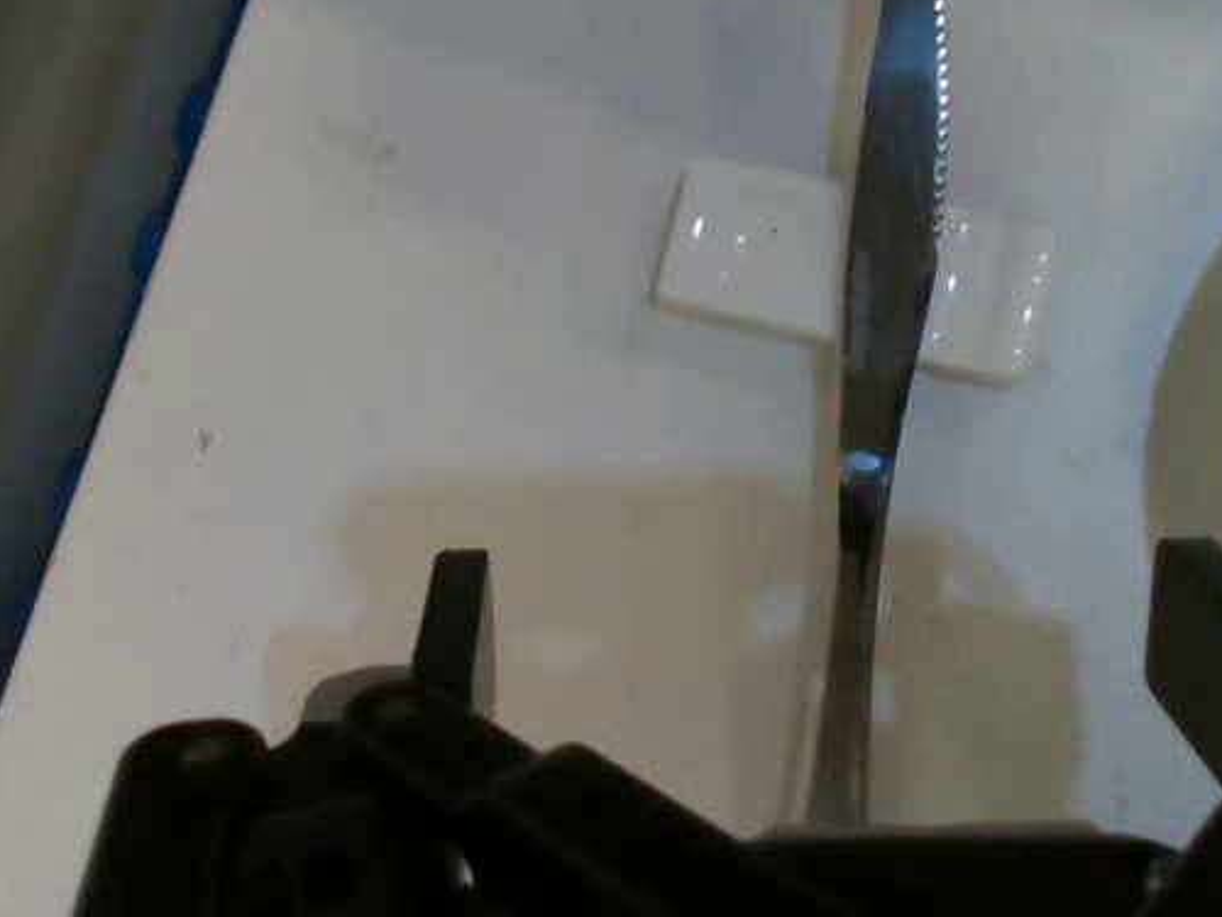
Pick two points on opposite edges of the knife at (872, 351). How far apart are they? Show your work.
Physical size ≈ 1.4 cm
Opposite edges: (842, 348), (918, 356)
Size in pixels = √((918 - 842)² + (356 - 348)²) = 76 px
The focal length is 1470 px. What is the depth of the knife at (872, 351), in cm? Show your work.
Depth = focal length × physical size / size in pixels = 1470 × 1.4 / 76 = 27.1 cm
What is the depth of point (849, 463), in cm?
29.9
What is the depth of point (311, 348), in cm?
33.3
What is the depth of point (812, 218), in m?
0.293
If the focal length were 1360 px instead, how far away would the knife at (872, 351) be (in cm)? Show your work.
Depth = focal length × physical size / size in pixels = 1360 × 1.4 / 76 = 25.1 cm
